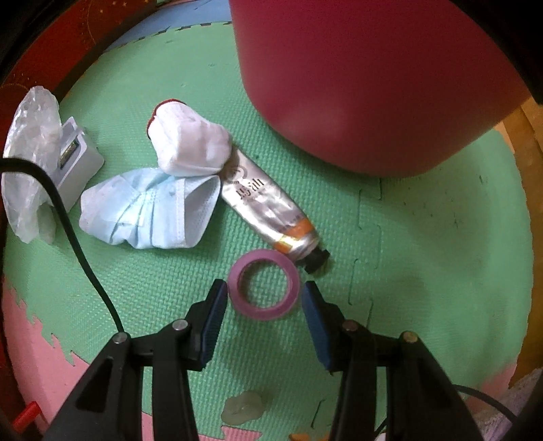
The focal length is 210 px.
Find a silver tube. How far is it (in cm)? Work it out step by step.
Pixel: (268, 210)
Edges: (253, 229), (288, 195)
Span in the image = √((288 − 253)² + (229 − 195)²) = 49 px
Actual span ≈ 3.4 cm
Distance from the camera = focal length × actual span ÷ span in the image = 210 × 3.4 ÷ 49 = 14.6 cm
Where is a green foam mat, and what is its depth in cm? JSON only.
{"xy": [424, 258], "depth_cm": 14.3}
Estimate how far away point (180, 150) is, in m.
0.12
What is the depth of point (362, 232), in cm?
14.8
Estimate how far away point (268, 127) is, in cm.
16.8
